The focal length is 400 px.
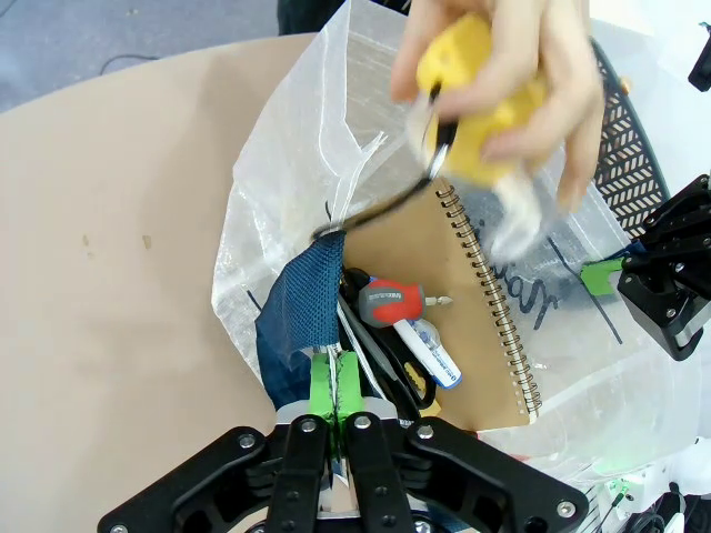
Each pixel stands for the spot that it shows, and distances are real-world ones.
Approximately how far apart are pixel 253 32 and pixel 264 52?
131.7cm

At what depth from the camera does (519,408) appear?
22.3cm

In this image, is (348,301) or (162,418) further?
(162,418)

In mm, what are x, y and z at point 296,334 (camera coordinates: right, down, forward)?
(-23, 16, 136)

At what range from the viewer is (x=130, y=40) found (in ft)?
3.948

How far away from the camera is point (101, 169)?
0.308m

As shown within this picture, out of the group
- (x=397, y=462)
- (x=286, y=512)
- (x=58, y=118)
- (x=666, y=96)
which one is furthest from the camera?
(x=666, y=96)

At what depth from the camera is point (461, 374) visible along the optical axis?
0.784ft

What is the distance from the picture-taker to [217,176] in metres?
0.345

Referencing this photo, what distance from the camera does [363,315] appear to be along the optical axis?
20.0 centimetres

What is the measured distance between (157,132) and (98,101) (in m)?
0.080

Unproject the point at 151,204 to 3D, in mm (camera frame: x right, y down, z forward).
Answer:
(-190, -74, 322)

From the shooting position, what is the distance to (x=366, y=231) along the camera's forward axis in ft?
0.748

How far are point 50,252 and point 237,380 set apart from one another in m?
0.209

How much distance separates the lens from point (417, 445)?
10.2cm

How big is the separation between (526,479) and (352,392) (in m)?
0.061

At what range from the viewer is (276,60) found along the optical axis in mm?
377

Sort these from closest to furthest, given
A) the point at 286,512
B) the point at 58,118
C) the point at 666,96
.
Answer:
the point at 286,512, the point at 58,118, the point at 666,96

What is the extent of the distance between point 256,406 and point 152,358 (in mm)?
99

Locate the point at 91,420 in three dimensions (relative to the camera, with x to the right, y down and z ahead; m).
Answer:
(-0.234, 0.114, 0.278)

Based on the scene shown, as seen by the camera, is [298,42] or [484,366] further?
[298,42]

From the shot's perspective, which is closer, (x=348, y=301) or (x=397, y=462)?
(x=397, y=462)

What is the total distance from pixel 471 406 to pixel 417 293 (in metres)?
0.090
